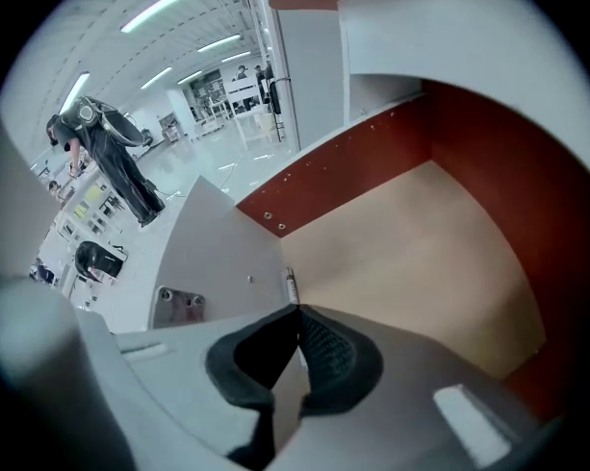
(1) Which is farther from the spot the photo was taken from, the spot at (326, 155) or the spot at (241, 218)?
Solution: It's the spot at (241, 218).
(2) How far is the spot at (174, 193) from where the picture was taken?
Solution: Depth: 1469 millimetres.
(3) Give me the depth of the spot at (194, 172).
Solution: That's 1693 millimetres.
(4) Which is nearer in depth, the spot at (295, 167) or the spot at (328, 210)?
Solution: The spot at (295, 167) sits closer.
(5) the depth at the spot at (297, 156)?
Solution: It's roughly 143 millimetres from the lens.
